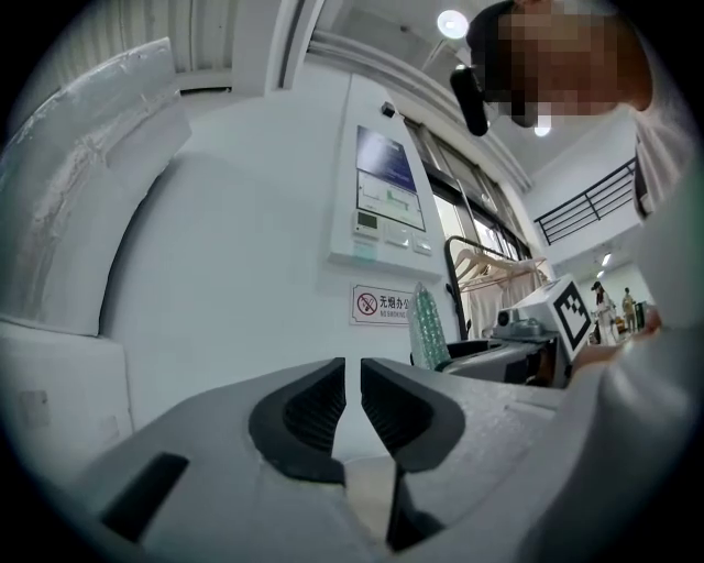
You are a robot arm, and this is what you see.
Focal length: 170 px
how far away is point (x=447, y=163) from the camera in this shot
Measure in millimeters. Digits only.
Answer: 1875
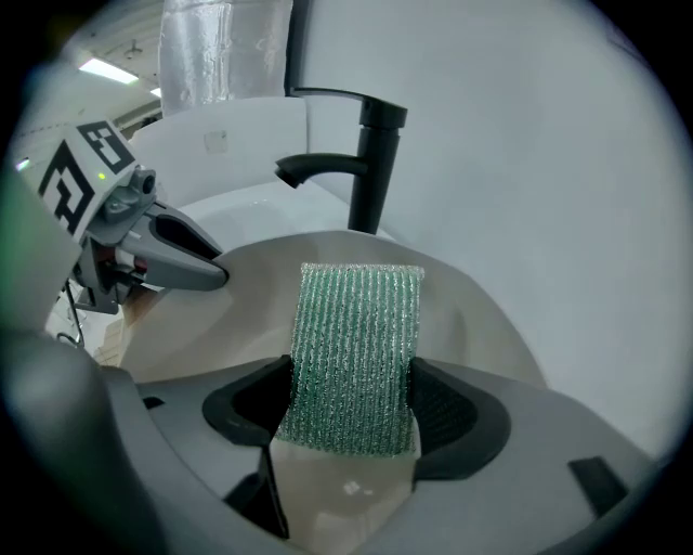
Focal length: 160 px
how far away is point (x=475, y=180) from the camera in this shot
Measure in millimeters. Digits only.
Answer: 142
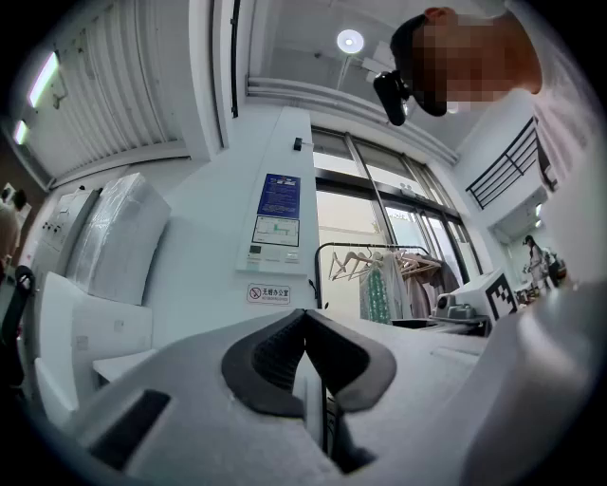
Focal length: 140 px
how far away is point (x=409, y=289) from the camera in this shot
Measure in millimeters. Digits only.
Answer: 990
